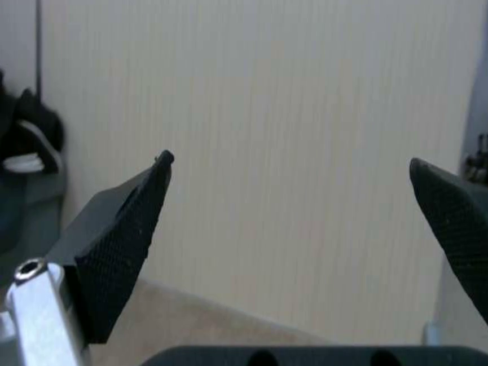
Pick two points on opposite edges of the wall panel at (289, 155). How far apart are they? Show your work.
Real size ≈ 116.0 cm
Edge pixels: (68, 155), (458, 155)
Apparent size = 458 − 68 = 390 px
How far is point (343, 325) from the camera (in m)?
0.78
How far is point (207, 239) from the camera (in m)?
0.84
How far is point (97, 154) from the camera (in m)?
0.89
